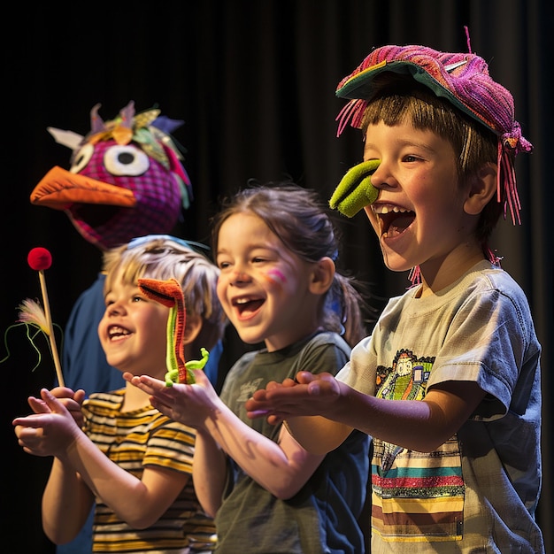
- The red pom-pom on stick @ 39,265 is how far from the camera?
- Roughly 1.991 m from the viewpoint.
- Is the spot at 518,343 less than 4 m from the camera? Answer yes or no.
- yes
